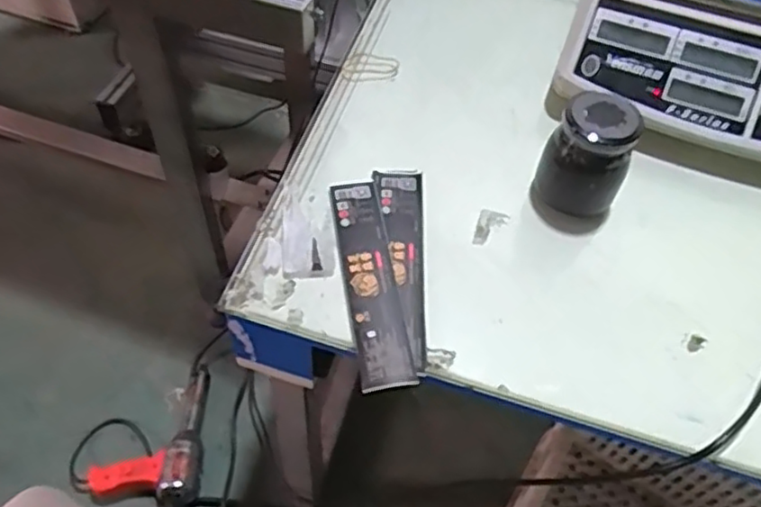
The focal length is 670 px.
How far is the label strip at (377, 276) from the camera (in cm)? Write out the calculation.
Opposite edges: (357, 181), (392, 389)
True size ≈ 16.4 cm
Size in pixels = sqrt((392 - 357)^2 + (389 - 181)^2) = 211 px
Depth = focal length * true size / size in pixels = 670 * 16.4 / 211 = 52.1 cm
